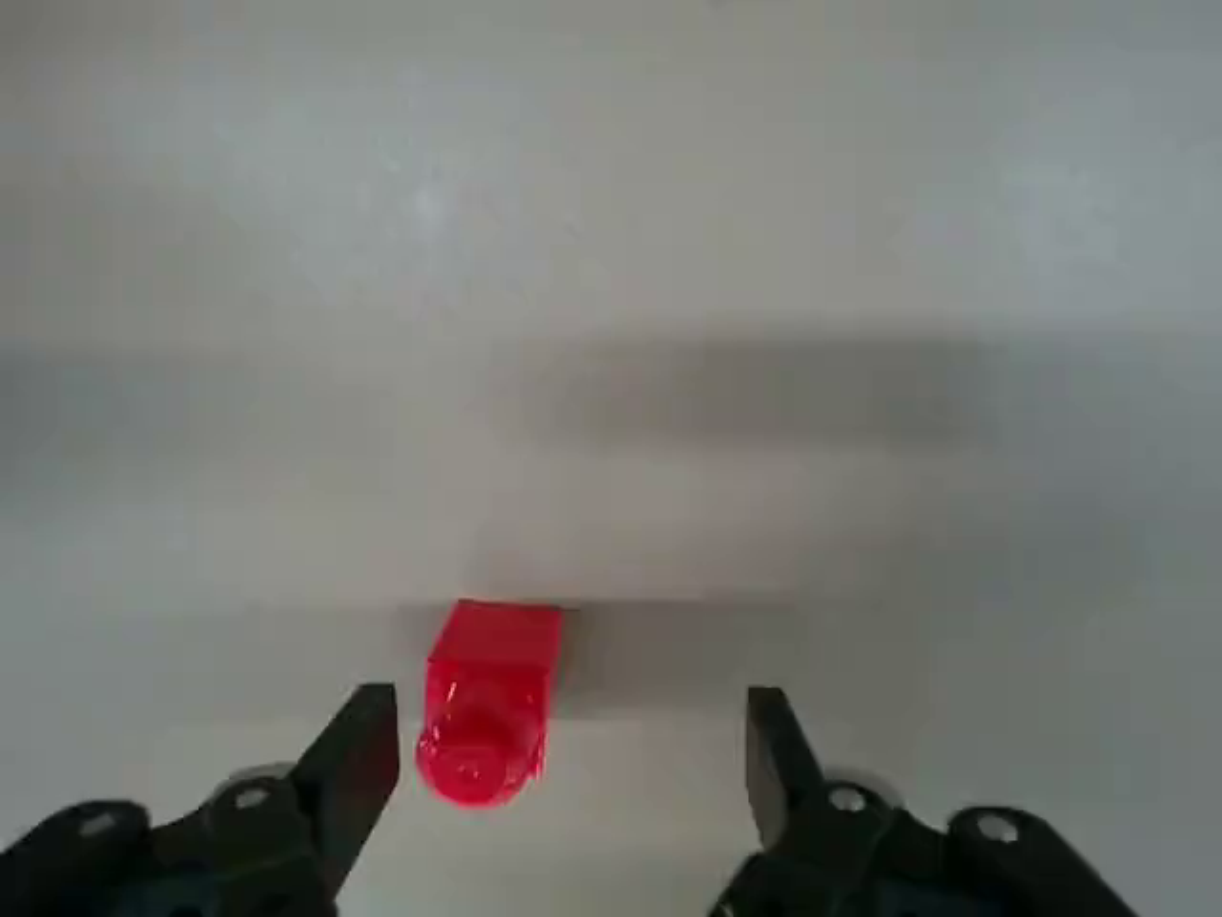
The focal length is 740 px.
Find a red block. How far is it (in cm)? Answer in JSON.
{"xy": [489, 726], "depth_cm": 16.8}
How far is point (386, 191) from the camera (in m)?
0.189
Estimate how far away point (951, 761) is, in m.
0.226
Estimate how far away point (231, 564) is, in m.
0.212
